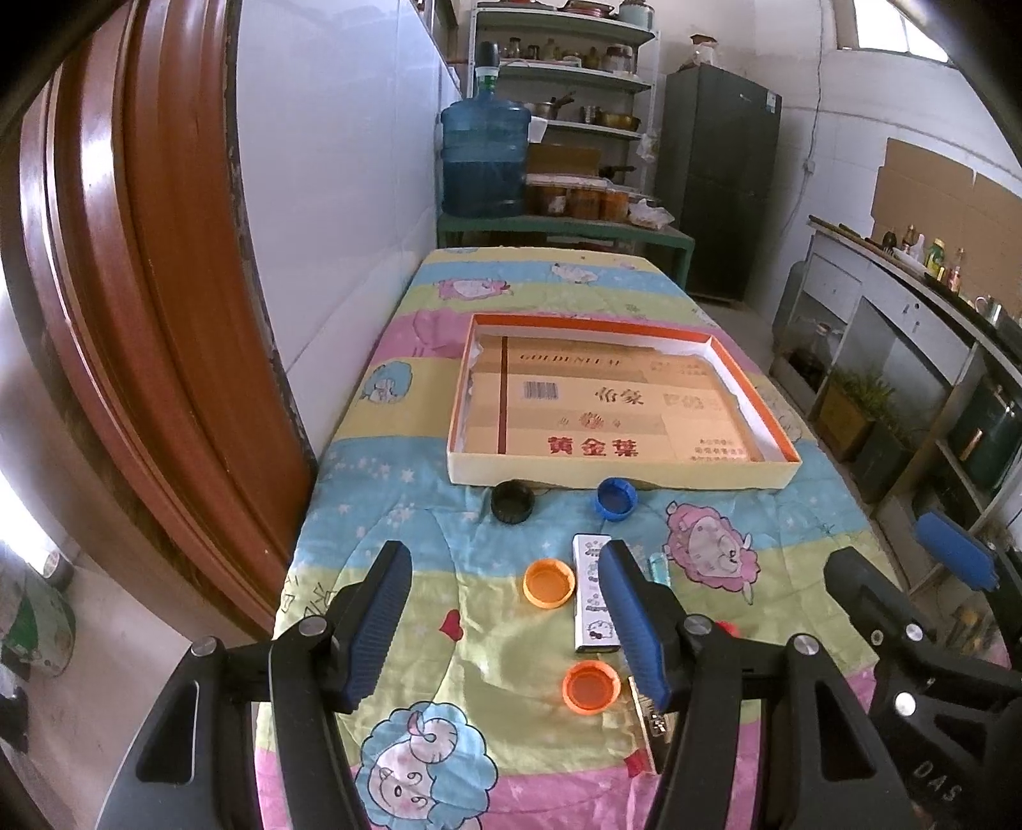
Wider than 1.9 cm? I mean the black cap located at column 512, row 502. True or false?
True
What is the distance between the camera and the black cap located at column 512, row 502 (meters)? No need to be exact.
About 0.27 m from the camera.
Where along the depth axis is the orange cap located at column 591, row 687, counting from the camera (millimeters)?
The camera is 182 mm from the orange cap located at column 591, row 687.
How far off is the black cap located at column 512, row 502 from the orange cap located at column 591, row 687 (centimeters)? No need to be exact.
It's about 14 cm.
